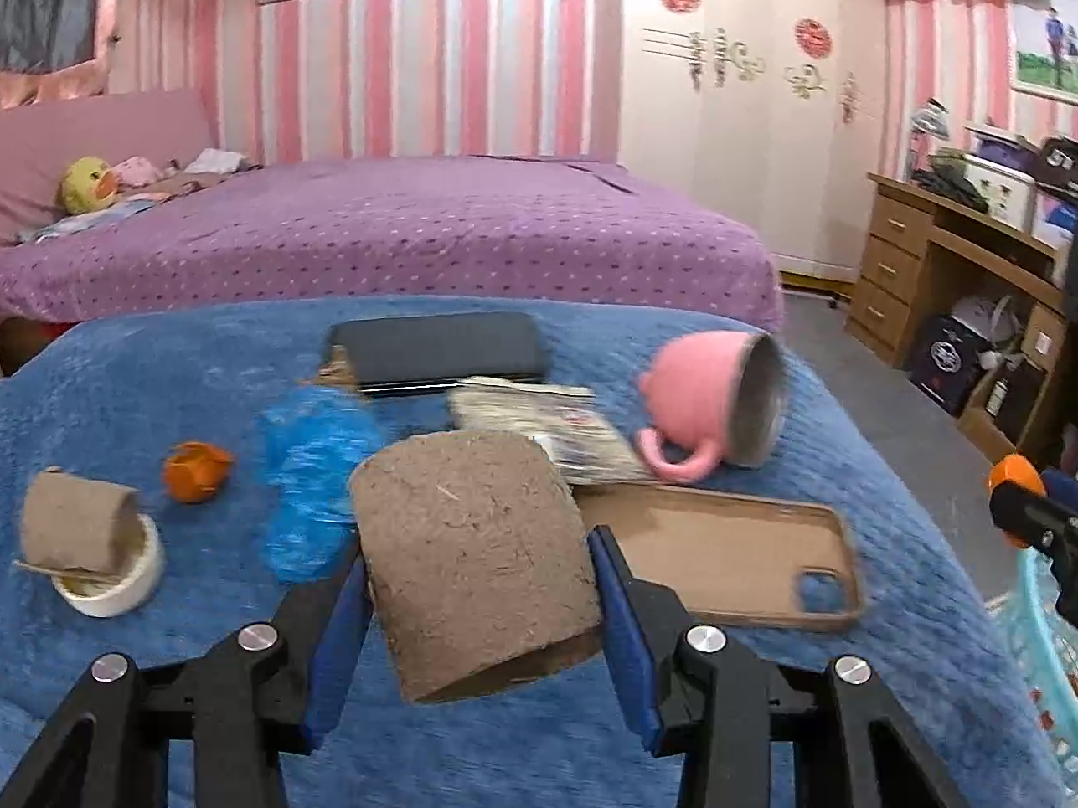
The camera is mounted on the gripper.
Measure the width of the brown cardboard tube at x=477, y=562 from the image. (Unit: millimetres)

~49 millimeters

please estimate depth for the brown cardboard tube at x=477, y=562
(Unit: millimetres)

~101 millimeters

